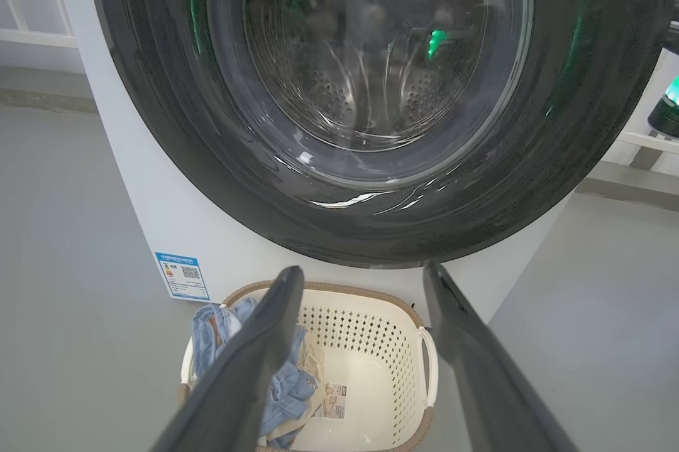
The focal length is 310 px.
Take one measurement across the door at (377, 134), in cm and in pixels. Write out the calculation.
Real size ≈ 46.5 cm
Endpoints: (152, 134), (618, 134)
Size in pixels = 618 - 152 = 466 px
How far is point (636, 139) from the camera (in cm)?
112.7
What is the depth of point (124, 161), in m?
0.367
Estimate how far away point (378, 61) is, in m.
0.339
